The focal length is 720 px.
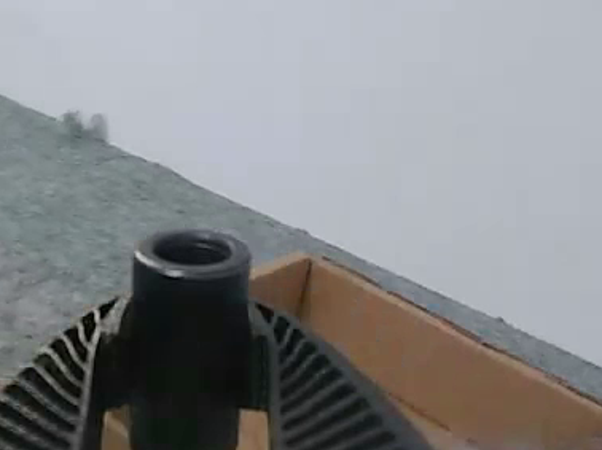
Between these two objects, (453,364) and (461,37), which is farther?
(461,37)

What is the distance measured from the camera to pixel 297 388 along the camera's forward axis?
0.100 m

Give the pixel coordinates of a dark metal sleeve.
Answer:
[190,261]

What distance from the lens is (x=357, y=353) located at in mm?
320

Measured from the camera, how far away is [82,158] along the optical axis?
19.17 inches

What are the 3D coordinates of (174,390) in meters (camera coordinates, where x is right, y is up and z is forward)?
(-0.020, -0.026, 0.115)

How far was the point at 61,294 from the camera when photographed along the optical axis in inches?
12.55

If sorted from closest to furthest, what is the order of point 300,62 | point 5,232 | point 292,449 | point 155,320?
point 292,449
point 155,320
point 5,232
point 300,62

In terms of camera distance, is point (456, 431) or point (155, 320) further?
point (456, 431)

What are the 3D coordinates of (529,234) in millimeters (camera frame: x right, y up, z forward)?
(130, -5, 427)

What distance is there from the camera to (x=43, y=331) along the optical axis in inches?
11.41

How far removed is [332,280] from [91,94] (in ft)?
0.981

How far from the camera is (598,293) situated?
1.377ft

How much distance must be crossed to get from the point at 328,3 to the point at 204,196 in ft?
0.504

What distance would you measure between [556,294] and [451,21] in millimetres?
168

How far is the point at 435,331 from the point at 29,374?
0.226 m

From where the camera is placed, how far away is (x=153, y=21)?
0.496 metres

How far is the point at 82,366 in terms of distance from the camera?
10.0 centimetres
